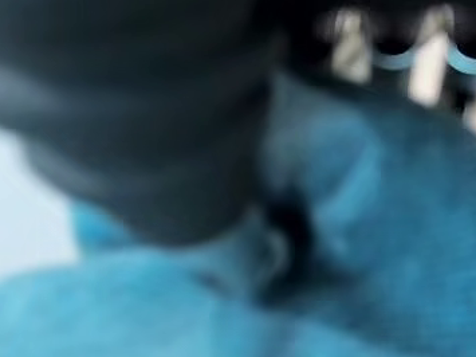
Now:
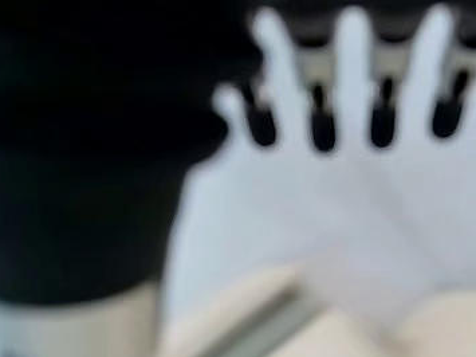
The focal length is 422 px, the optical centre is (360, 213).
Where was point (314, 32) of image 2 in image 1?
on the gripper
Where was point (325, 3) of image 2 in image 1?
on the gripper
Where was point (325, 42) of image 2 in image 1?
on the gripper
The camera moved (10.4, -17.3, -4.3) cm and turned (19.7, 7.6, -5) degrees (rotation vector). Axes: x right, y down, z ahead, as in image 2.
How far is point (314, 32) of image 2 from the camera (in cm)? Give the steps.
Match in image 1: it moves with the camera, so can't triangulate
Depth ≈ 10.8 cm
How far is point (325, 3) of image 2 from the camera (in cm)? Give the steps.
Match in image 1: it moves with the camera, so can't triangulate
Depth ≈ 8.4 cm
